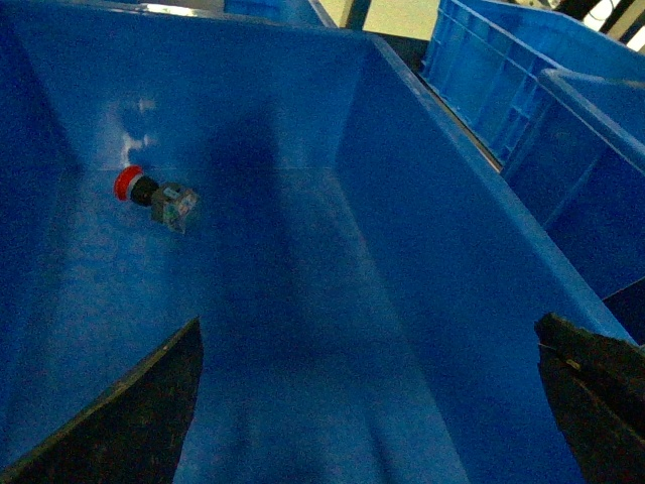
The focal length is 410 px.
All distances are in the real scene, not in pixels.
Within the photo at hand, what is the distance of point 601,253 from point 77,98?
0.560 m

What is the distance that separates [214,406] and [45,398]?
0.115m

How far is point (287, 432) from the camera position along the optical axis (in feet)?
0.990

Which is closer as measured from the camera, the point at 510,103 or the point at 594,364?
the point at 594,364

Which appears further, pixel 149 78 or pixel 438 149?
pixel 149 78

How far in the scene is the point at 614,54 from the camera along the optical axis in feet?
2.592

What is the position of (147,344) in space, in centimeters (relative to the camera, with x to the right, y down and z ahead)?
(-14.9, 7.6, 32.7)

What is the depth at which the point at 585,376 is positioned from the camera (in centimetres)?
8.3

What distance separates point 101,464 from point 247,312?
0.302 meters

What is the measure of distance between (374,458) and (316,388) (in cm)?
6.7

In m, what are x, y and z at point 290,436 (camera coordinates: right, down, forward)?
(-0.030, 0.138, 0.300)

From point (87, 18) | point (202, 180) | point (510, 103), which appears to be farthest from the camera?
point (510, 103)

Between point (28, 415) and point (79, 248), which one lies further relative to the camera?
point (79, 248)

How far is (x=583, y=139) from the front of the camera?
447mm

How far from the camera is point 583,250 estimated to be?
0.458 meters

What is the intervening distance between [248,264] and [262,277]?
0.021 m

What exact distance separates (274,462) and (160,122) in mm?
350

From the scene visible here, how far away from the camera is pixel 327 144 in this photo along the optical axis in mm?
500

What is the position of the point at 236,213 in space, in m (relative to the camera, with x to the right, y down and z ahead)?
(-0.104, -0.041, 0.444)

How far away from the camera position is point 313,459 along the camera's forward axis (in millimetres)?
292

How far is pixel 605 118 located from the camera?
1.377 feet

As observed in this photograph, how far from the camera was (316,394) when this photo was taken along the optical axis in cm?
32.6

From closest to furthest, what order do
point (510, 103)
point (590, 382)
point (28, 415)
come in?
1. point (590, 382)
2. point (28, 415)
3. point (510, 103)
